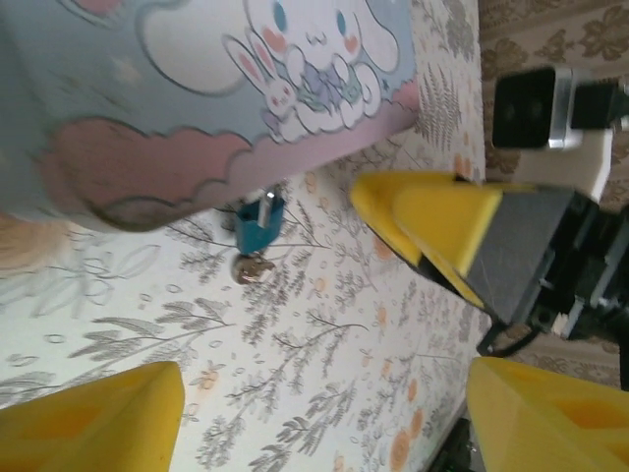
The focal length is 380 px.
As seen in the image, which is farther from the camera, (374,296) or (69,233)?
(374,296)

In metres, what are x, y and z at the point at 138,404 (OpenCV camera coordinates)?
(-0.035, 0.032, 0.073)

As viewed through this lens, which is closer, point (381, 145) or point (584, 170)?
point (584, 170)

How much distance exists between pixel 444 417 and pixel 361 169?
0.329 metres

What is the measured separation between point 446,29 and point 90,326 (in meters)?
0.481

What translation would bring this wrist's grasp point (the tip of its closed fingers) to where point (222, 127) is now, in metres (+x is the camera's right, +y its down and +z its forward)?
(-0.026, -0.062, 0.002)

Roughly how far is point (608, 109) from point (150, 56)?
19.8 centimetres

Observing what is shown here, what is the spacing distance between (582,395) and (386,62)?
14.3cm

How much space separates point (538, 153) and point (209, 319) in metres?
0.195

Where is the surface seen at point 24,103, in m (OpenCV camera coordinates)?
(-0.050, -0.022, 0.064)

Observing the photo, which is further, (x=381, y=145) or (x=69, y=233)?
(x=381, y=145)

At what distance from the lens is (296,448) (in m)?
0.236

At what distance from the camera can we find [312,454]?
248mm

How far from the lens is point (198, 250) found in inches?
7.03

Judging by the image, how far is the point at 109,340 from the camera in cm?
14.7

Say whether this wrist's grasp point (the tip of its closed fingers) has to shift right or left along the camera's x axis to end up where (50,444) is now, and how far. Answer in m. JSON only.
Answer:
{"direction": "left", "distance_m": 0.043}

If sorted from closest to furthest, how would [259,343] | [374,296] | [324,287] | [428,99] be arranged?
1. [259,343]
2. [324,287]
3. [374,296]
4. [428,99]

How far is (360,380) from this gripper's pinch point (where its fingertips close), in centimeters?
21.8

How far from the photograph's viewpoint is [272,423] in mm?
219

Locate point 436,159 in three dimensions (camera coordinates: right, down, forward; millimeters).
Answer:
(132, -85, 424)

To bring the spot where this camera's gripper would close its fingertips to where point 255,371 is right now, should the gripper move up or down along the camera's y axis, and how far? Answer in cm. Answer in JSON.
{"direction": "down", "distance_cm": 3.9}

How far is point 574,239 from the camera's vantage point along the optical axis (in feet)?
0.528

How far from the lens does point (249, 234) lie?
7.10 inches

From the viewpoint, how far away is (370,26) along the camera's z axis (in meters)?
0.154

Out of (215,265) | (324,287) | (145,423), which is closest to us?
(145,423)

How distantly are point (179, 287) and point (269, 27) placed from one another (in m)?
0.114

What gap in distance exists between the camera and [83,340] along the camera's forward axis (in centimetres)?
13.9
